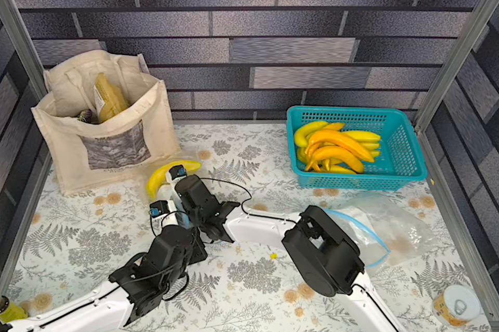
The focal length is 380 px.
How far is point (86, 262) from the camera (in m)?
0.932
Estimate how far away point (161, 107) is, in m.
0.954
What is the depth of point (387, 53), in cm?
108.4
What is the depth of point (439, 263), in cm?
92.9
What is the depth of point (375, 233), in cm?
85.5
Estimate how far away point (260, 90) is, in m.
1.192
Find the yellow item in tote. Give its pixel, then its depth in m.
(115, 101), 0.956 m
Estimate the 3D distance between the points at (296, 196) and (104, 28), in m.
0.698
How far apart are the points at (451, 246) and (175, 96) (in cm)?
87.9
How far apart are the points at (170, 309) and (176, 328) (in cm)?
4.2
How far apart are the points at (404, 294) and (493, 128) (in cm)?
47.0
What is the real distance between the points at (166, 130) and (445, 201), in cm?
82.0
